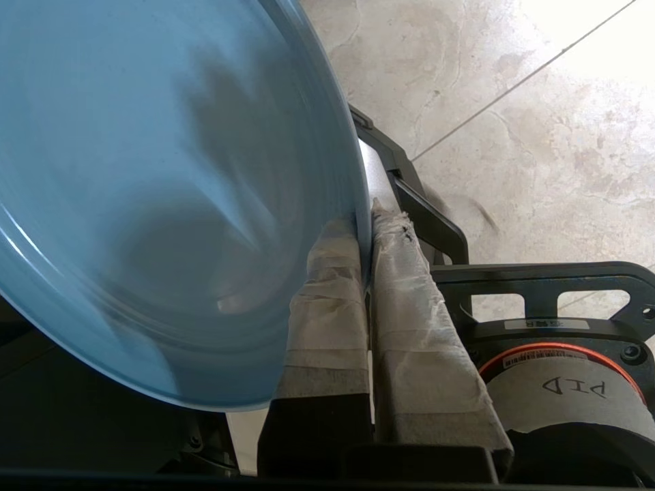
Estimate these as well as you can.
Of the two, the spot at pixel (x=630, y=144) and the spot at pixel (x=492, y=253), which one is farther back?
(a) the spot at pixel (x=492, y=253) (b) the spot at pixel (x=630, y=144)
(a)
Of the two, the spot at pixel (x=484, y=216) and the spot at pixel (x=87, y=294), which one is farther back?
(a) the spot at pixel (x=87, y=294) (b) the spot at pixel (x=484, y=216)
(b)
How far back from the lens is the spot at pixel (x=415, y=53)?
(a) 0.849 m (b) 0.597 m (c) 0.420 m (d) 0.295 m
(b)
